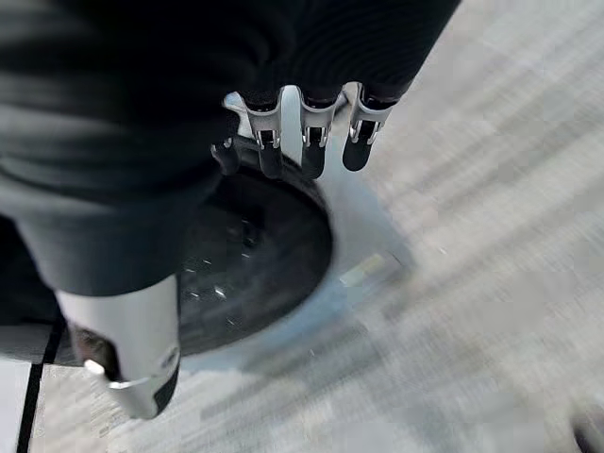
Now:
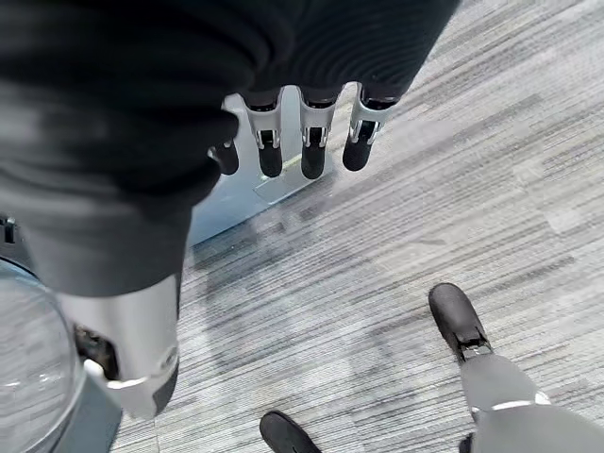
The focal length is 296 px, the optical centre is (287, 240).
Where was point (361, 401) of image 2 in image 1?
out of view
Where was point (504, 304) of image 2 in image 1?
out of view
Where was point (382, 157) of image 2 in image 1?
[459, 249]
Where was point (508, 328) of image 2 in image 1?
out of view
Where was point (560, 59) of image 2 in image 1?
out of view
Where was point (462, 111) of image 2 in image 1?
[542, 196]
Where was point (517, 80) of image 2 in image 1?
[597, 160]
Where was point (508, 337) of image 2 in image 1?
out of view
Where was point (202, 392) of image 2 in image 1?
out of view
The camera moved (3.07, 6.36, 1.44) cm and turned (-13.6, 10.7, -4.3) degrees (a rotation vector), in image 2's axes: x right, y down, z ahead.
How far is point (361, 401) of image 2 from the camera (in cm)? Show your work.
Match in image 1: out of view, so can't triangulate
Depth ≈ 55.3 cm
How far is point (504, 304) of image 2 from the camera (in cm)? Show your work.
Match in image 1: out of view, so can't triangulate
Depth ≈ 51.0 cm
